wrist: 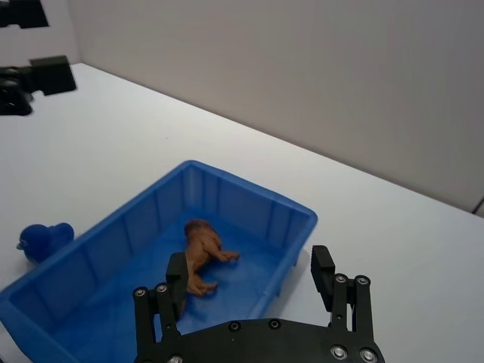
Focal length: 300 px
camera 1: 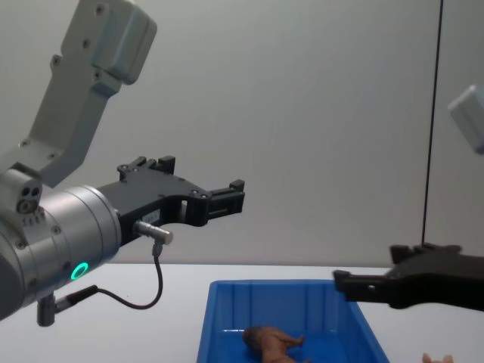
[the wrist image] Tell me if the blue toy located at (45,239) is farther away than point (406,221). No.
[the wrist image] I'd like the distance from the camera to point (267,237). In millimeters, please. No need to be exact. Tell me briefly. Close to 369 mm.
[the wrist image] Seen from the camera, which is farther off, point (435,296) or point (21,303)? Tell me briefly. The more distant is point (435,296).
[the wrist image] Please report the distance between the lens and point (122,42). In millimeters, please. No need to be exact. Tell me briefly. Point (122,42) sits about 703 mm away.
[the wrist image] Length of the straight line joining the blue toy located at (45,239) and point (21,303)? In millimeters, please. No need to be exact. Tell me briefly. 91 mm or so.
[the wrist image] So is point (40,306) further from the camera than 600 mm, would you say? No.
